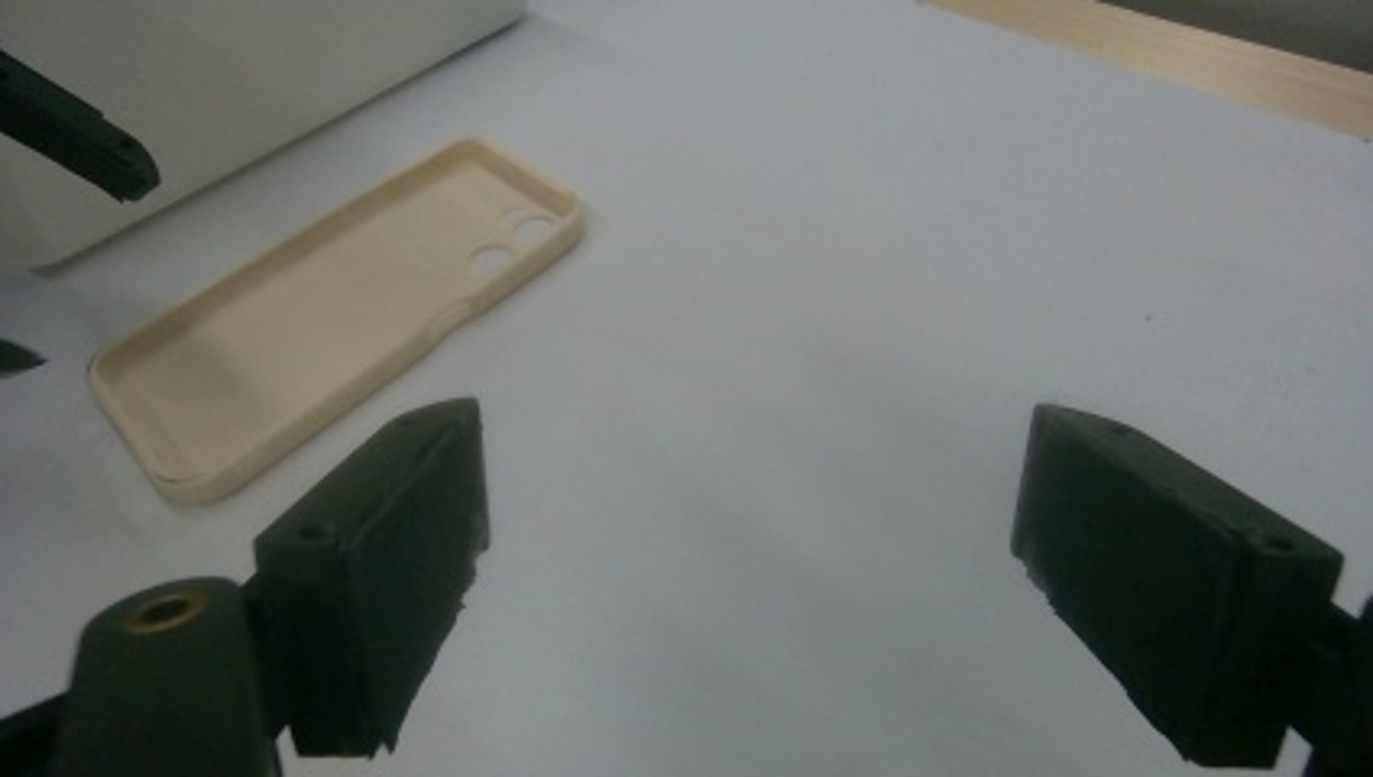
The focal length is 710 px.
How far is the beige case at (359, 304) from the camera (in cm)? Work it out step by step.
True size: about 17.1 cm
Edges: (131, 442), (556, 187)
Size in pixels = sqrt((556 - 131)^2 + (442 - 187)^2) = 496 px
Distance = focal length * true size / size in pixels = 710 * 17.1 / 496 = 24.5 cm
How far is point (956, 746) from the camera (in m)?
0.165
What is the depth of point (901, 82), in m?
0.323
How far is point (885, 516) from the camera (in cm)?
20.0
